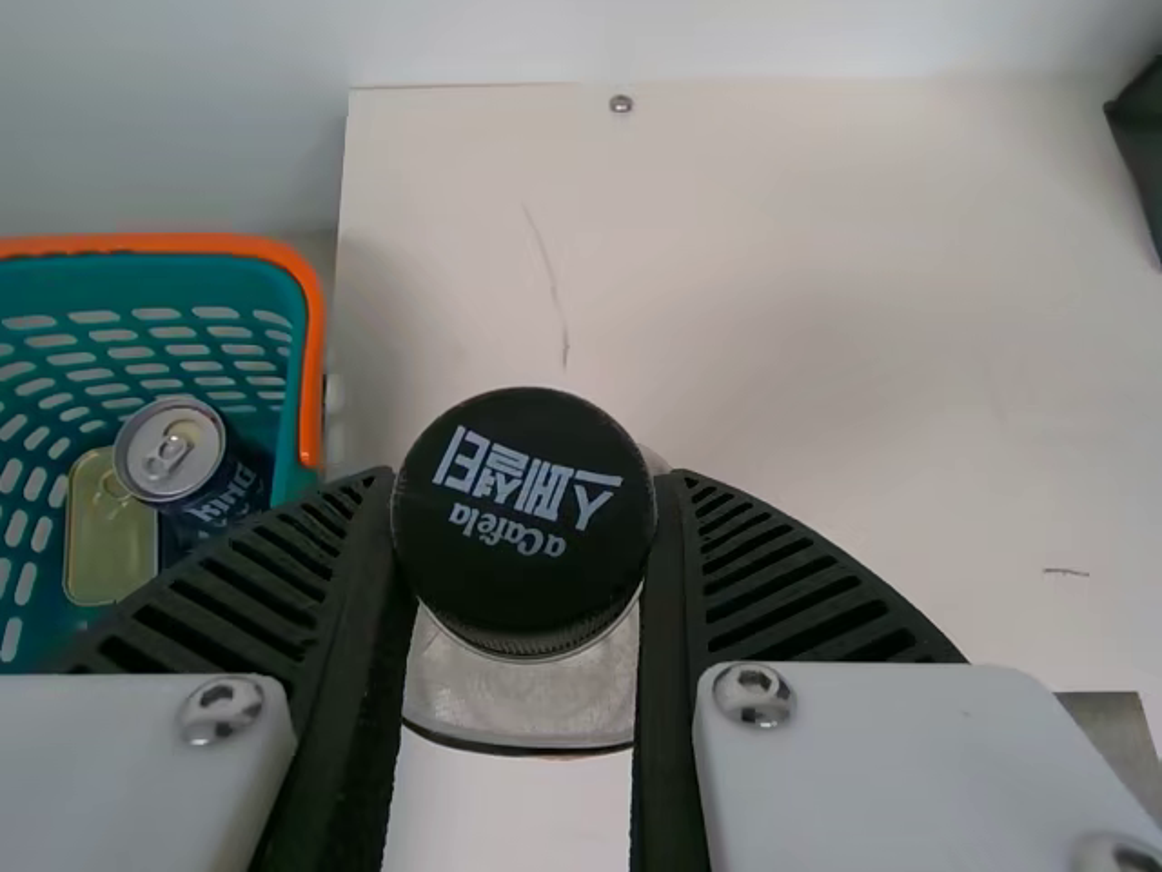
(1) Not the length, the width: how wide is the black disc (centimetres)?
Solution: ~3.8 cm
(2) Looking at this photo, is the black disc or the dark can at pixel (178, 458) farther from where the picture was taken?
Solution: the dark can
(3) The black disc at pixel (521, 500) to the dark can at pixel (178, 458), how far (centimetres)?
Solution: ~30.3 cm
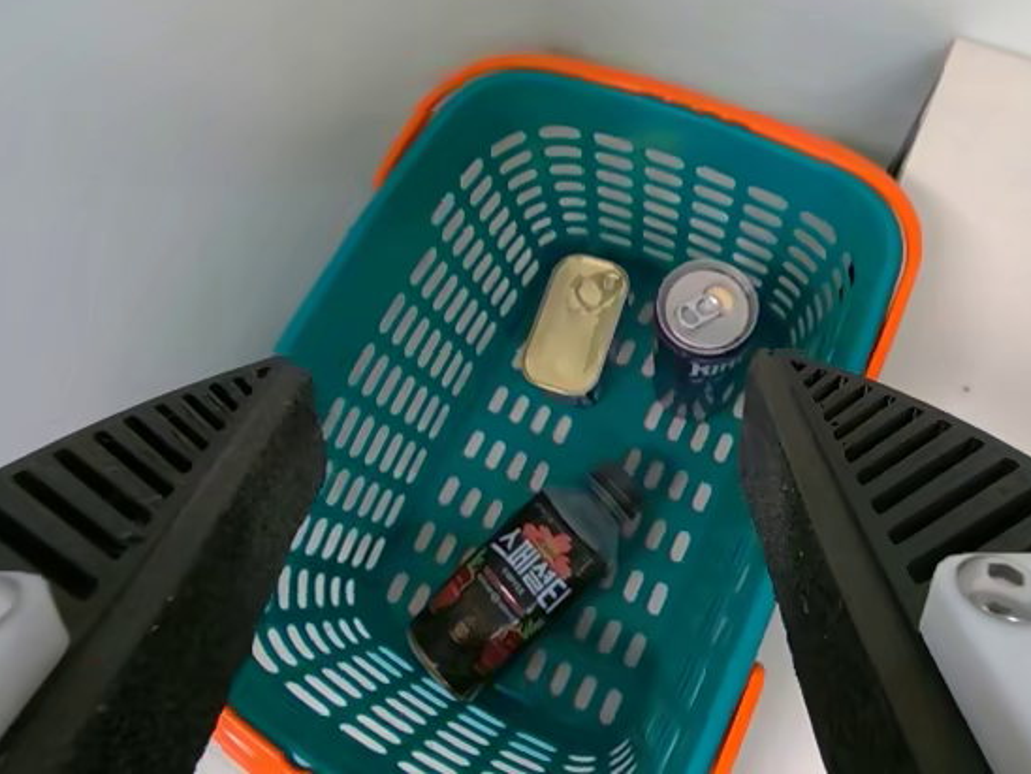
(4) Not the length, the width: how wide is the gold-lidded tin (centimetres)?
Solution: ~5.4 cm
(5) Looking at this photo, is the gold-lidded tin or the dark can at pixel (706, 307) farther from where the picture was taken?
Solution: the gold-lidded tin
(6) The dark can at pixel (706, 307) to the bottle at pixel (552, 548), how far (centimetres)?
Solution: ~17.2 cm
